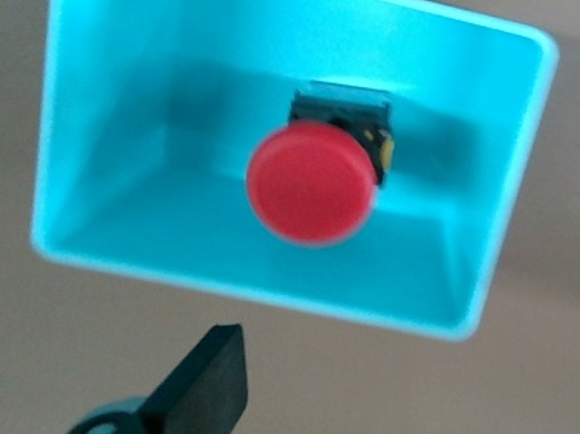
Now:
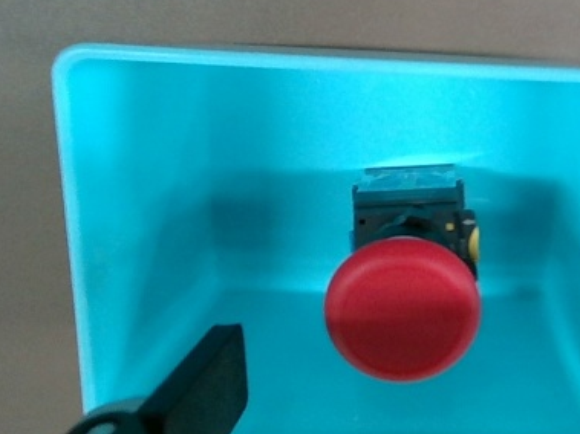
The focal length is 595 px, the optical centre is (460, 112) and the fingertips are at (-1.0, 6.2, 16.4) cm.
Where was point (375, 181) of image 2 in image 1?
[316, 90]
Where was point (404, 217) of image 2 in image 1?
[331, 116]
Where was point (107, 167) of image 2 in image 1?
[88, 24]
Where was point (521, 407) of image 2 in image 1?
[398, 293]
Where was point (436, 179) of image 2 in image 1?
[369, 98]
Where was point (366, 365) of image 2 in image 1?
[272, 222]
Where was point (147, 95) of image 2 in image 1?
out of view
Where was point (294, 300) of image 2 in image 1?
[229, 182]
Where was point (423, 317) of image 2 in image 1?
[325, 191]
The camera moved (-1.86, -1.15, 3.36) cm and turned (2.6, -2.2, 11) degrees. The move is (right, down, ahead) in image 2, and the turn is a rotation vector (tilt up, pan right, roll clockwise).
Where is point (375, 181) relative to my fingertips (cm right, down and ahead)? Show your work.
Same point in image 1: (316, 90)
Lens distortion: small
Without the rotation = (316, 90) rotated by (-2.6, 2.2, -11) degrees = (341, 142)
Disparity in y = 142 - 181 = -39 px
Pixels from centre = 142 - 112 = 30 px
Depth = (focal length * move down - pixels from centre * move ahead) / disparity = (595 * (-1.15) - 30 * 3.36) / (-39) = (-684.25 - 100.8) / (-39) = -785.05 / (-39) = 20.1 cm
Right of the camera = (x - centre x) * depth / focal length = (375 - 460) * 20.1 / 595 = -2.9 cm
Down from the camera = (y - centre y) * depth / focal length = (181 - 112) * 20.1 / 595 = 2.3 cm
Offset = (right, down, depth) - fingertips = (-2.9, 2.3, 20.1) - (-1.0, 6.2, 16.4) = (-1.9, -3.9, 3.7) cm
Is that point where the fingertips would close? no
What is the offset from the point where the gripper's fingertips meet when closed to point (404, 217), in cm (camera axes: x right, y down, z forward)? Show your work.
Same point in image 1: (331, 116)
Lens distortion: small
Without the rotation = (331, 116) rotated by (-2.6, 2.2, -11) degrees = (360, 165)
Disparity in y = 165 - 217 = -52 px
Pixels from centre = 165 - 112 = 53 px
Depth = (focal length * move down - pixels from centre * move ahead) / disparity = (595 * (-1.15) - 53 * 3.36) / (-52) = (-684.25 - 178.08) / (-52) = -862.33 / (-52) = 16.6 cm
Right of the camera = (x - centre x) * depth / focal length = (404 - 460) * 16.6 / 595 = -1.6 cm
Down from the camera = (y - centre y) * depth / focal length = (217 - 112) * 16.6 / 595 = 2.9 cm
Offset = (right, down, depth) - fingertips = (-1.6, 2.9, 16.6) - (-1.0, 6.2, 16.4) = (-0.6, -3.3, 0.2) cm
Is that point where the fingertips would close? no
